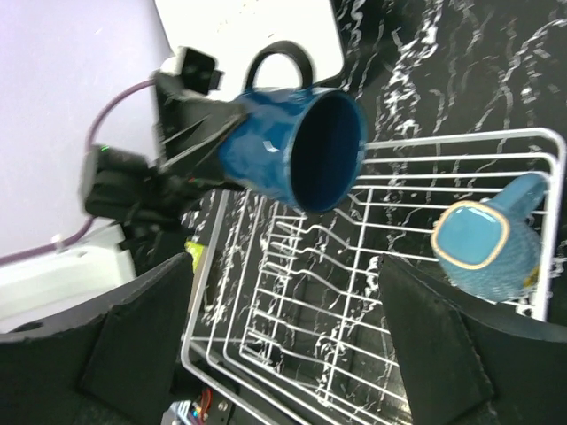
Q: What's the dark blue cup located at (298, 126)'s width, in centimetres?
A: About 10.5 cm across.
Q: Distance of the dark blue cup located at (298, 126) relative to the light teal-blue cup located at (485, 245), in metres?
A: It comes to 0.164 m.
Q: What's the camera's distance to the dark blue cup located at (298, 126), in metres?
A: 0.212 m, roughly.
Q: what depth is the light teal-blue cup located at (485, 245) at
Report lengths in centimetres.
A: The depth is 25.3 cm.
